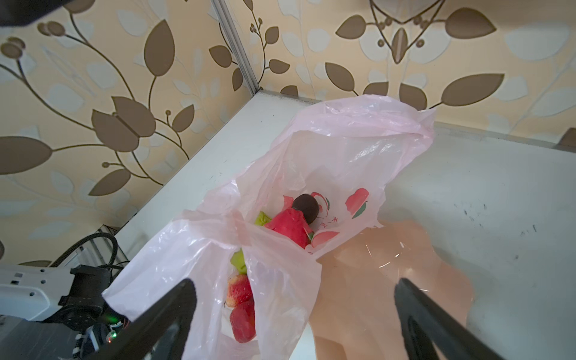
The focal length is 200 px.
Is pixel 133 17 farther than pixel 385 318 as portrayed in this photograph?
Yes

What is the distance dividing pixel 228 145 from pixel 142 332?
684 millimetres

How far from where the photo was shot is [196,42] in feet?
2.27

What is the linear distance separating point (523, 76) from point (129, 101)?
984mm

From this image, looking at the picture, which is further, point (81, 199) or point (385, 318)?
point (81, 199)

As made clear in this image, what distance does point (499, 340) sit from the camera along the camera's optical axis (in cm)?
29.2

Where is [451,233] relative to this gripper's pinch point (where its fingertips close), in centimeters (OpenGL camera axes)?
(30.4, -5.0, -28.8)

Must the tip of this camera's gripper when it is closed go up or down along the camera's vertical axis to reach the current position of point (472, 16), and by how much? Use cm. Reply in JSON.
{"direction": "up", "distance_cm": 33.9}

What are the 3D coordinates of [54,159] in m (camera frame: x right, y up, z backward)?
(-0.626, 0.043, -0.532)

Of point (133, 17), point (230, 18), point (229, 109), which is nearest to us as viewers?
point (133, 17)

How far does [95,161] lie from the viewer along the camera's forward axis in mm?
597

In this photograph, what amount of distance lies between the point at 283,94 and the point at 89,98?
58.7 centimetres

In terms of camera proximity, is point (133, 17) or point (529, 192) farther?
point (133, 17)

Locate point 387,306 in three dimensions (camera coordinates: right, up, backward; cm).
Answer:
(16.4, -20.6, -34.5)

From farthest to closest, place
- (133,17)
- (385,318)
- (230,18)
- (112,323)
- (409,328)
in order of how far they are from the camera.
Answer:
(230,18) → (133,17) → (112,323) → (385,318) → (409,328)

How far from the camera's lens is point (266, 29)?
61.7 centimetres

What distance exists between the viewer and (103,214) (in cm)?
65.7

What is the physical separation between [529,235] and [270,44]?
0.75 metres

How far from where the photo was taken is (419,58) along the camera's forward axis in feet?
1.55

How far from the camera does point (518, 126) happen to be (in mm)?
469

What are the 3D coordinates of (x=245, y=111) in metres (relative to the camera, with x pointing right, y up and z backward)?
(-0.182, 0.246, -0.812)

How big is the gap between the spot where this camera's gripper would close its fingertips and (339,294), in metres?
0.33

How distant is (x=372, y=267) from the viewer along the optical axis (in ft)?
1.25

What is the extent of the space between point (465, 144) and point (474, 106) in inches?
3.60

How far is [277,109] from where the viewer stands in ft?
2.50

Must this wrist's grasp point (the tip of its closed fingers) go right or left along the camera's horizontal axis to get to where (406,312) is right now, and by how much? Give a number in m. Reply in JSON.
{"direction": "right", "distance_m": 0.051}

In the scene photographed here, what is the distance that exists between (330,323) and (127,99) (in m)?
0.76
